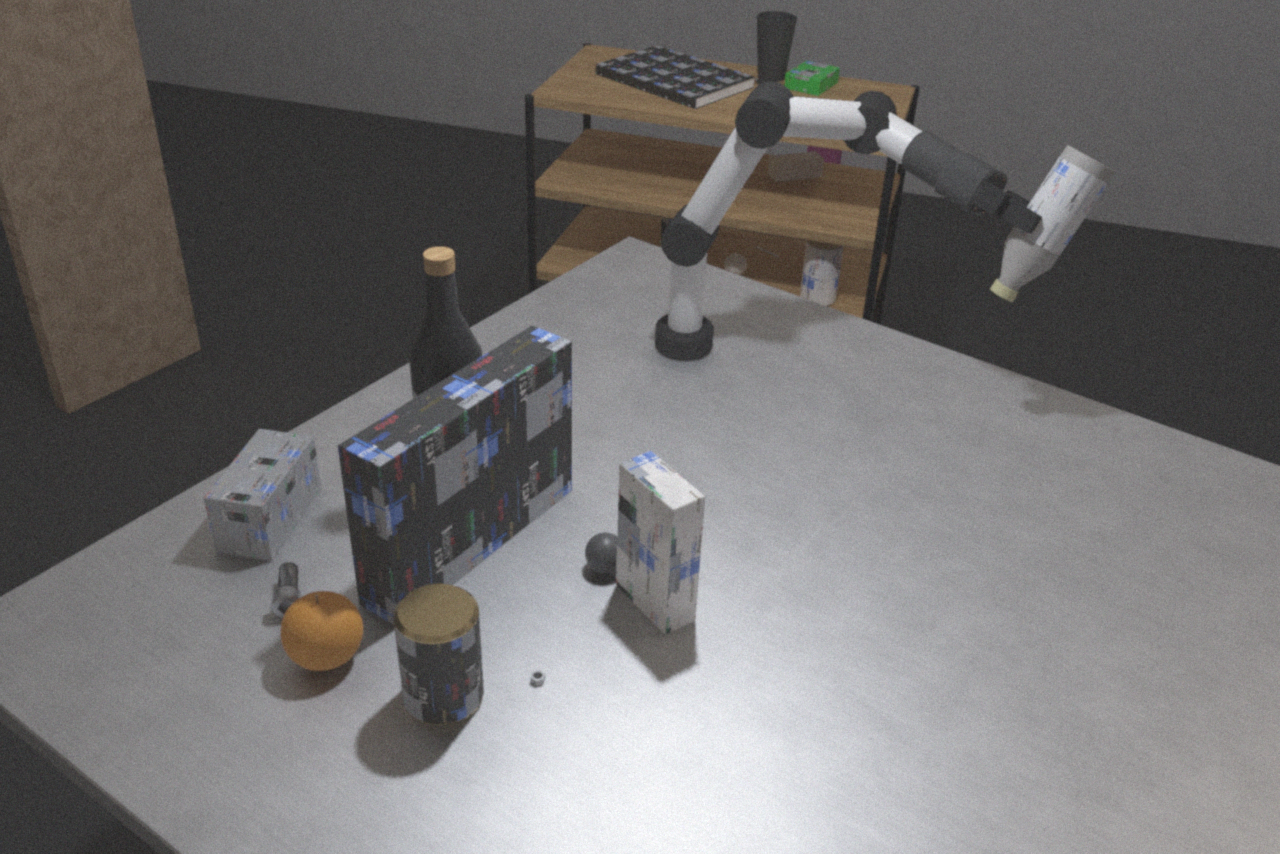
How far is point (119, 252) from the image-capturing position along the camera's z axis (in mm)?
2728

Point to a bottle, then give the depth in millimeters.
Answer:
(1056, 222), 1375 millimeters

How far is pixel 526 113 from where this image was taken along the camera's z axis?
212.5 cm

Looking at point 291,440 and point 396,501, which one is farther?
point 291,440

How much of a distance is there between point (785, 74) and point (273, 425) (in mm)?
1387

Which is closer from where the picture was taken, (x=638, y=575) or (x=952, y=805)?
(x=952, y=805)

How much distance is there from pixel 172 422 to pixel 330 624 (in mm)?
1842

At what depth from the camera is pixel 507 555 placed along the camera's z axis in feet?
4.218

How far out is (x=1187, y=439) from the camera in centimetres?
150.5

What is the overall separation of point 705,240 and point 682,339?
0.481ft

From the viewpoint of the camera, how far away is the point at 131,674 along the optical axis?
1.131 meters

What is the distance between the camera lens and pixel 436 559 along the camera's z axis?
1204mm

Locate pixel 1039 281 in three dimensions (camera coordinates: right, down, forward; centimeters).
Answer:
(114.3, -41.6, 347.1)

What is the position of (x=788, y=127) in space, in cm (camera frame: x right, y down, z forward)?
(17.6, -35.4, 143.6)

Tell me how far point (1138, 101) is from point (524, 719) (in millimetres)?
3201

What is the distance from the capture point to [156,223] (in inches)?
109.45

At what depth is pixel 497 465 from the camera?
1235 millimetres

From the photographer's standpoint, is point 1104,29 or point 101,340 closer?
point 101,340

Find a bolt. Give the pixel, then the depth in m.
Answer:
(285,589), 1.187 m
